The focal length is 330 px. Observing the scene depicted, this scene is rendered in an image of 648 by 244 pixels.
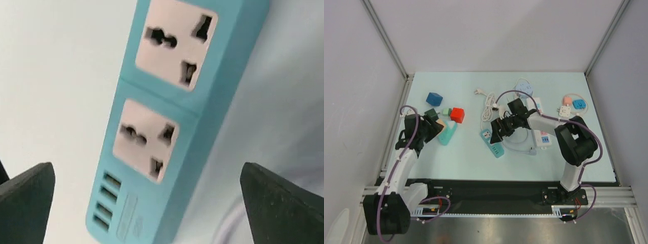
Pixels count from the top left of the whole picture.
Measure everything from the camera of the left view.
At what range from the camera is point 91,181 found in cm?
24.9

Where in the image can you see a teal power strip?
(188,77)

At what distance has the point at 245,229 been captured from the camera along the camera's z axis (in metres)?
0.188

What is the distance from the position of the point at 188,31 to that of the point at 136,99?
0.041 metres

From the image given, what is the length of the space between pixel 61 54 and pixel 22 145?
0.305ft

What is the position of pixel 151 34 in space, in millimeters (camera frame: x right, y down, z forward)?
(-4, -41, 155)

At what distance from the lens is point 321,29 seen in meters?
0.157

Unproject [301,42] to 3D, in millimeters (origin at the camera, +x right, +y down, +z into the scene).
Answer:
(66, -38, 162)

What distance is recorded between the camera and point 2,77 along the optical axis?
0.935 feet

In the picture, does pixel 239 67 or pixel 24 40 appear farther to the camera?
pixel 24 40

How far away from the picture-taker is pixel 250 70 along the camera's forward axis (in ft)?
0.578

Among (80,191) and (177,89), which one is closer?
(177,89)

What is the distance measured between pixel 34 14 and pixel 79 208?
154mm

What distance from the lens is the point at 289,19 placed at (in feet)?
0.536

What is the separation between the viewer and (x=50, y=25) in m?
0.248

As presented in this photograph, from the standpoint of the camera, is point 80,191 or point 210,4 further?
point 80,191

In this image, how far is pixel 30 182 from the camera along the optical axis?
0.118 m

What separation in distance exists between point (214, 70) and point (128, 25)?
0.301ft
